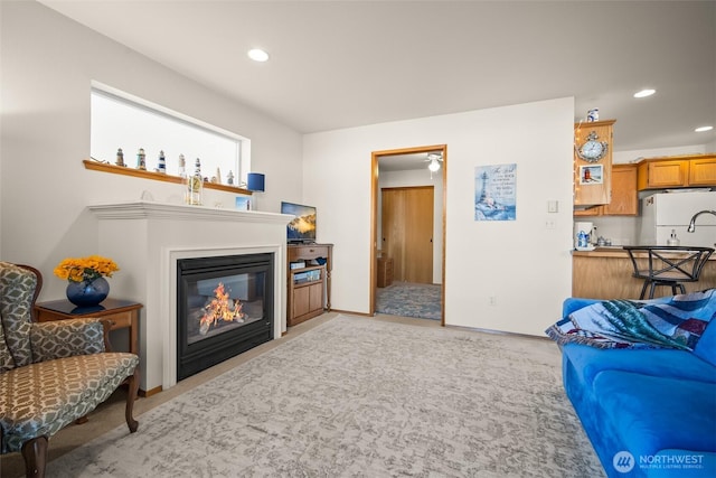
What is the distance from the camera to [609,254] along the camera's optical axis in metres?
2.99

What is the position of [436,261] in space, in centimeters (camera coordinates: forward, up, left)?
(655, -49, -173)

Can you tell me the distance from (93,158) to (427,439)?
3.03m

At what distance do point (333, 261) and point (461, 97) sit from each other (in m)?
2.64

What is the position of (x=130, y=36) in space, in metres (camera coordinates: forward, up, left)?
(2.26, 1.53, 1.73)

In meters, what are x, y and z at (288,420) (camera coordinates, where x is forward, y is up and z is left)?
(1.75, -1.07, 0.41)

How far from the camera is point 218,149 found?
3379 mm

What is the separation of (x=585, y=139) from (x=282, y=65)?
3.21 meters

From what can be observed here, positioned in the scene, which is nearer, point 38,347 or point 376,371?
point 38,347

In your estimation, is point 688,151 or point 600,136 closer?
point 600,136

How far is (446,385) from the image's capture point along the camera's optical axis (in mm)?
2180

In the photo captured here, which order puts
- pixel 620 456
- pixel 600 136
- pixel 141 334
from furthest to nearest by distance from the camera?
1. pixel 600 136
2. pixel 141 334
3. pixel 620 456

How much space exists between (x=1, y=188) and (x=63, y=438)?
4.93 feet

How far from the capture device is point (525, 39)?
7.40 ft

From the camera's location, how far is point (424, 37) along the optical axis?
7.38 feet

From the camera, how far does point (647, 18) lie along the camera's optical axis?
2016 millimetres

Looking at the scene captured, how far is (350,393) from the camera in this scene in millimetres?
2061

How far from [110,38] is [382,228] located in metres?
5.46

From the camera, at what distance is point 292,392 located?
6.77 feet

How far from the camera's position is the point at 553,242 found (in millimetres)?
3260

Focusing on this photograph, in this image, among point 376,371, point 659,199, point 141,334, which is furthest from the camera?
point 659,199

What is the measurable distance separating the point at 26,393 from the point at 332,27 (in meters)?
2.61
